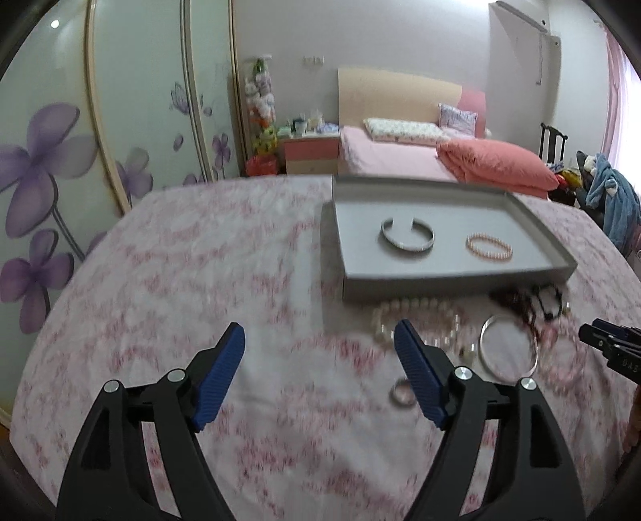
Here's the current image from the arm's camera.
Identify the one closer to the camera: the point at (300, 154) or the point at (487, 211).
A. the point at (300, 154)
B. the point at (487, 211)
B. the point at (487, 211)
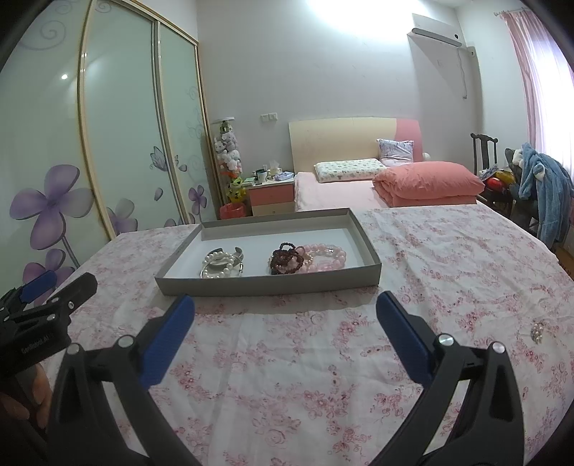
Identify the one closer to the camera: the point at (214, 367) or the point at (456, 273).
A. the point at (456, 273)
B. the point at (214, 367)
B. the point at (214, 367)
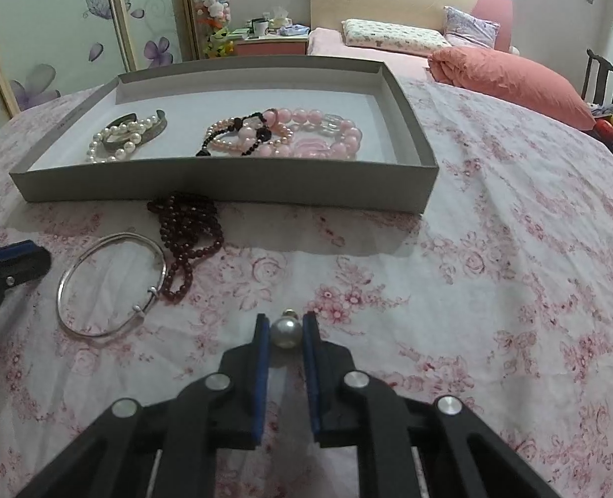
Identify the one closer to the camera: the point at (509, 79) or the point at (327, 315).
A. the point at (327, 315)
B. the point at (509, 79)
A. the point at (327, 315)
